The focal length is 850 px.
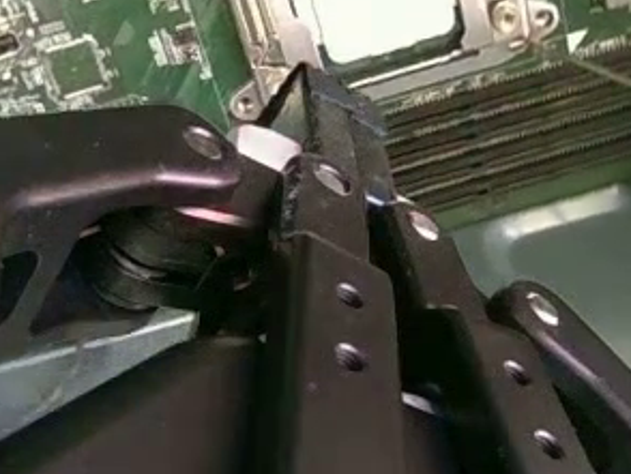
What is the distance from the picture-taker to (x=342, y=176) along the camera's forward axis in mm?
133

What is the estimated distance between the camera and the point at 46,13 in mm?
243

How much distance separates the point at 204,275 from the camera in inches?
4.59

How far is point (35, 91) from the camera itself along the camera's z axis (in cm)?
25.4

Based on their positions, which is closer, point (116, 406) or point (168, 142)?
point (116, 406)

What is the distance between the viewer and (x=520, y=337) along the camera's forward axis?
0.357ft

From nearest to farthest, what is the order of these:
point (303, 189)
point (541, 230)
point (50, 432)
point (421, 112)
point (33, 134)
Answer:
point (50, 432)
point (33, 134)
point (303, 189)
point (421, 112)
point (541, 230)

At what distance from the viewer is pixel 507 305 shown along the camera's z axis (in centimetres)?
12.3

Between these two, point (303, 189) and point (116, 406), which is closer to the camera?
point (116, 406)

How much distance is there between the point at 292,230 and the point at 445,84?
170mm

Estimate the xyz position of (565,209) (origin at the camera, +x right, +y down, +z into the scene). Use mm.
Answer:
(84, -10, 291)

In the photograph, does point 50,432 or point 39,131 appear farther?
point 39,131

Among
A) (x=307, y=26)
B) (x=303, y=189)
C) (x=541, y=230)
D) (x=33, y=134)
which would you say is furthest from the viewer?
(x=541, y=230)

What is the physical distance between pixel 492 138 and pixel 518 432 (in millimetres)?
197

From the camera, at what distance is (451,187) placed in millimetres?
282

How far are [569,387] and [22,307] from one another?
70 millimetres

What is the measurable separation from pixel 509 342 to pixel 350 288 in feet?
0.072

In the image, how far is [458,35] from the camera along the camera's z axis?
0.834ft

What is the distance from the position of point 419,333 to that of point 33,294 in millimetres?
48

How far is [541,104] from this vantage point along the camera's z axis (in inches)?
10.68

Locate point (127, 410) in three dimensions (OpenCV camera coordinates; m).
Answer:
(-0.017, 0.015, 0.076)

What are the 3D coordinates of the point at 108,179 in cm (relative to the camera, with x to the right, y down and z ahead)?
(-2.4, -0.7, 9.8)

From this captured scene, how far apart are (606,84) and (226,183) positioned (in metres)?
0.191
